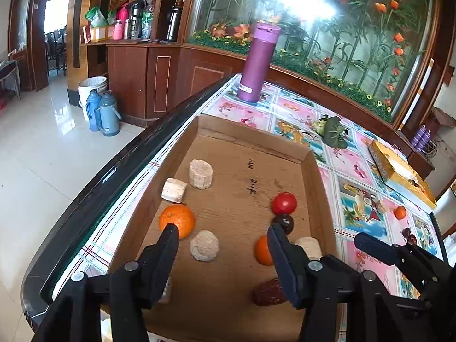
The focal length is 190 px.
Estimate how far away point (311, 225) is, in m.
0.235
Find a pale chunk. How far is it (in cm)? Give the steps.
Location: (205, 246)
Endpoints: (194, 236), (215, 257)
Apparent span = sqrt((215 - 194)^2 + (257 - 236)^2) = 30 px
True span ≈ 2.7 cm
Depth = focal length * true span / apparent span = 190 * 2.7 / 30 = 17.1 cm
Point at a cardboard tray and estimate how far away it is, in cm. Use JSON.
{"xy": [316, 191], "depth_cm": 25.7}
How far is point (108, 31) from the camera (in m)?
1.118
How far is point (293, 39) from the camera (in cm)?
102.8
